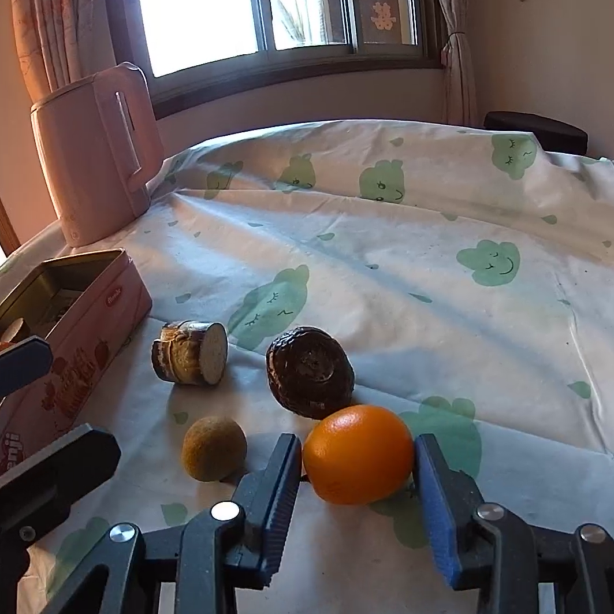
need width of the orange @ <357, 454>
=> Approximately 3.6 cm.
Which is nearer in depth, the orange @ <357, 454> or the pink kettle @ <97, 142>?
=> The orange.
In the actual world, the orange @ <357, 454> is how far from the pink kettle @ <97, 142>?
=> Approximately 44.6 cm.
